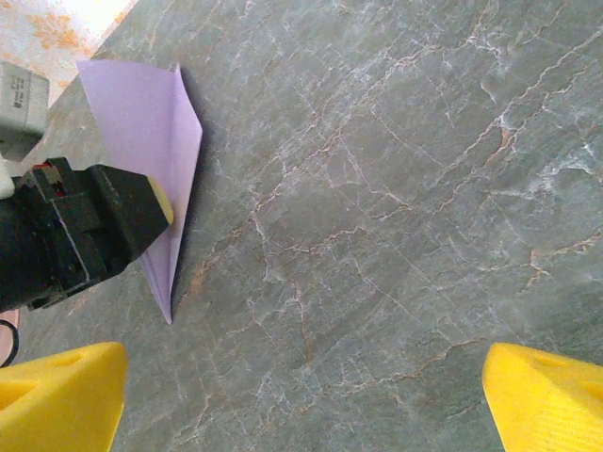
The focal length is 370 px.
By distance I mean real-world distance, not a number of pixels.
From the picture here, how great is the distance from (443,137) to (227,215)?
13.9 centimetres

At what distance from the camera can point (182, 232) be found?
26.4 cm

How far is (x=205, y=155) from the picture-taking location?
0.878ft

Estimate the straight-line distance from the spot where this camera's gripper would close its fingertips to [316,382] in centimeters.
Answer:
9.3

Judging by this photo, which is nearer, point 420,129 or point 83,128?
point 420,129

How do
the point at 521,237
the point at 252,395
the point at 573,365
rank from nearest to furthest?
1. the point at 573,365
2. the point at 521,237
3. the point at 252,395

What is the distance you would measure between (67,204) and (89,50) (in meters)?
0.396

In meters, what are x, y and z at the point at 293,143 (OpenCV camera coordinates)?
(-0.007, -0.047, 0.219)

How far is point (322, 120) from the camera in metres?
0.209

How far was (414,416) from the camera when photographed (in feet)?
0.484

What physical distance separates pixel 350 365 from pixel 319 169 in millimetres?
102

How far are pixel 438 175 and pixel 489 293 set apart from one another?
0.177ft

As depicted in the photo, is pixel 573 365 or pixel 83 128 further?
pixel 83 128

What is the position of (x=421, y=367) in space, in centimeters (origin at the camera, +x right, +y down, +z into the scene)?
(4.8, 5.9, 15.0)

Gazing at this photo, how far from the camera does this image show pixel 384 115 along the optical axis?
0.186m

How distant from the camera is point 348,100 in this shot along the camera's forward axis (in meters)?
0.201

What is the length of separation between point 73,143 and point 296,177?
353 mm

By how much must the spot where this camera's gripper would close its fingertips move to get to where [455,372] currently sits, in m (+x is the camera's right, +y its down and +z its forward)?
(0.058, 0.023, 0.049)

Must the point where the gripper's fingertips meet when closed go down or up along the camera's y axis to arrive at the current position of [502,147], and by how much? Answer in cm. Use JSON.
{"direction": "up", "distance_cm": 6.6}

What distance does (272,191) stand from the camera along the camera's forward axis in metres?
0.220

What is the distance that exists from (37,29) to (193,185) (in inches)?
14.05

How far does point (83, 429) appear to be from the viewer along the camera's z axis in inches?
3.02

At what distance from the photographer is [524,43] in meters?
0.153

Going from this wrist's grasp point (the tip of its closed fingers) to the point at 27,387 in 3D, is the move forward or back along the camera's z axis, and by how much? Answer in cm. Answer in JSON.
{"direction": "back", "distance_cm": 2.3}

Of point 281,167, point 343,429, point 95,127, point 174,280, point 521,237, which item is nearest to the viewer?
point 521,237

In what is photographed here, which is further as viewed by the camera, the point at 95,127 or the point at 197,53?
the point at 95,127

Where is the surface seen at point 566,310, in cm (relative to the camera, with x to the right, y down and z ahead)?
(9.0, 3.0, 12.6)
